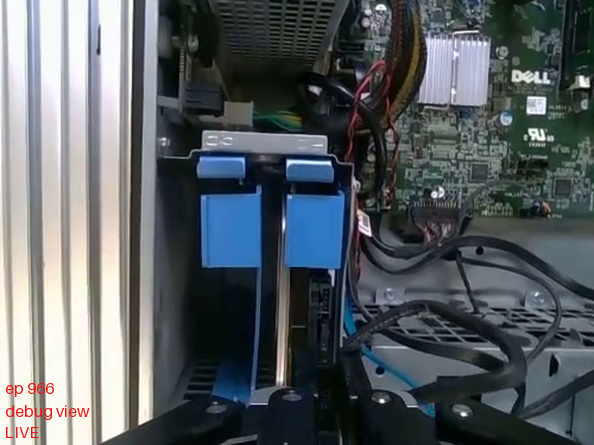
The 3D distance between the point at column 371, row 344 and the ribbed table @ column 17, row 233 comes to 24.4 centimetres.
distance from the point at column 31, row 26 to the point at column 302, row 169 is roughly 25.0 centimetres
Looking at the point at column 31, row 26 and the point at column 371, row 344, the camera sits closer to the point at column 371, row 344.
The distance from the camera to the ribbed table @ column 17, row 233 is 31.0 centimetres.
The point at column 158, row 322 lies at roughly 17.0 centimetres from the camera.
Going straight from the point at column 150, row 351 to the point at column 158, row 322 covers 1.3 centimetres.
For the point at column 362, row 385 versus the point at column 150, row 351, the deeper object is the point at column 150, row 351.
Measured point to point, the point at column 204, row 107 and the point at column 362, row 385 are 11.6 centimetres apart.
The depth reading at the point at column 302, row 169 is 16.3 centimetres.
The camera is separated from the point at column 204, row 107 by 17.9 centimetres.
